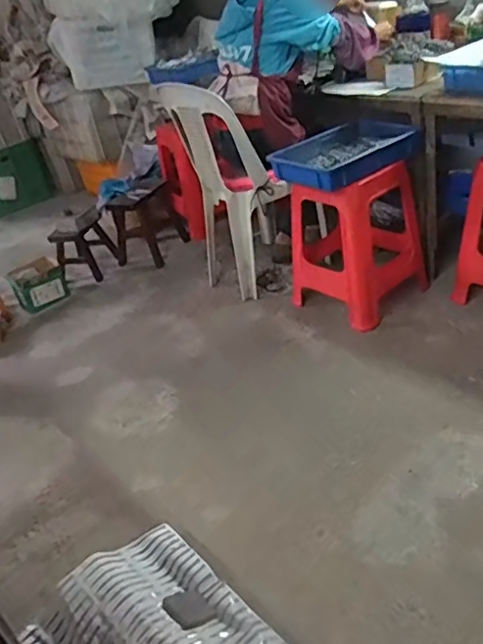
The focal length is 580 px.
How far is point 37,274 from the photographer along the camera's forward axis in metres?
2.232

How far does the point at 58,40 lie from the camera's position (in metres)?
2.501

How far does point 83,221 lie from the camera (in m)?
2.303

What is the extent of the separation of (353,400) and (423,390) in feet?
0.628

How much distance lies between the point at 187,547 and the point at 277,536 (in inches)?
7.29

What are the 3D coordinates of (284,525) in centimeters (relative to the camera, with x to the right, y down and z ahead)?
(9.3, 43.2, 122.6)

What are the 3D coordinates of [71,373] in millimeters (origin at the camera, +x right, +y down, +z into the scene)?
(-537, 164, 1893)

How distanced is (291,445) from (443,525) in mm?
415

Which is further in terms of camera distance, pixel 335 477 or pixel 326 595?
pixel 335 477

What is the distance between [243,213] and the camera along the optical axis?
1.903 m

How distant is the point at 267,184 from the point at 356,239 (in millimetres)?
355

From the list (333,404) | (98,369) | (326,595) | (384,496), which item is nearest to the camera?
(326,595)

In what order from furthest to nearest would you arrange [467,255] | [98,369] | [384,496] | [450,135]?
[450,135], [98,369], [467,255], [384,496]

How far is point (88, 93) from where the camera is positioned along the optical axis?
2636 mm

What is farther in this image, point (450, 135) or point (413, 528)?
point (450, 135)

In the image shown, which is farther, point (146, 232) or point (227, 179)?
point (146, 232)

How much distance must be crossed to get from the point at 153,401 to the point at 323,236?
909 mm

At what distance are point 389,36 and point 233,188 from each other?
0.731 meters

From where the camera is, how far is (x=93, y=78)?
255.7cm

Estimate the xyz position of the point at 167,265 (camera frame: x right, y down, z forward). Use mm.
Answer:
(-300, -230, 2411)

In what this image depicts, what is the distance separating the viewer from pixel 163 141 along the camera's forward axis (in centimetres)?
246.5

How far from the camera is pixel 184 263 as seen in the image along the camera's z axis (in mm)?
2398

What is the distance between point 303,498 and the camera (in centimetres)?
128.4
